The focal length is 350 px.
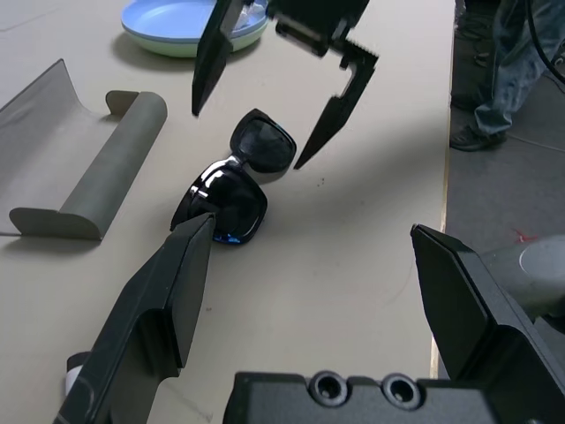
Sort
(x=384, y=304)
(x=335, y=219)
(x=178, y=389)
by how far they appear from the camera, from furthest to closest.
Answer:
1. (x=335, y=219)
2. (x=384, y=304)
3. (x=178, y=389)

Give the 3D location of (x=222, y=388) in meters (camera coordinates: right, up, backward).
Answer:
(-0.031, -0.090, -0.180)

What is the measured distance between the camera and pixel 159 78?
40.0cm

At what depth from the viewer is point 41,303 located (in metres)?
0.206

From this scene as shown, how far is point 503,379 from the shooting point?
0.259ft

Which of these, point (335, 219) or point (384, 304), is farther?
point (335, 219)

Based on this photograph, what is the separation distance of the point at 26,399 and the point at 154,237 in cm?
11.2

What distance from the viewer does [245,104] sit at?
1.206 feet

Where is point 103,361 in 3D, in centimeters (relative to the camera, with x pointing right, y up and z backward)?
(-3.4, -2.8, -6.6)

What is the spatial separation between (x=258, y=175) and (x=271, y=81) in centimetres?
16.3

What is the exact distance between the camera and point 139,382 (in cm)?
7.5

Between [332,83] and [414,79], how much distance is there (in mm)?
97

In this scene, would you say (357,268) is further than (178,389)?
Yes

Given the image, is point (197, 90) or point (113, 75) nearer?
point (197, 90)

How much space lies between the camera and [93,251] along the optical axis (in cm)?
23.3

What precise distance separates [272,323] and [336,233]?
83 mm

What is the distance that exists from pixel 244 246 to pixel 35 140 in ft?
0.647

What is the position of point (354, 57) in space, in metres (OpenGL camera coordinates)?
(0.046, 0.099, -0.218)

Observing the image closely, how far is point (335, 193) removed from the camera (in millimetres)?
279

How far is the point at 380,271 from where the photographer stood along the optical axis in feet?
0.765

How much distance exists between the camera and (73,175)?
10.99 inches

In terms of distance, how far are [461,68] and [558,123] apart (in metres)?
0.586

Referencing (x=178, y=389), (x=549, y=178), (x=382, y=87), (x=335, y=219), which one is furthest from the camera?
(x=549, y=178)
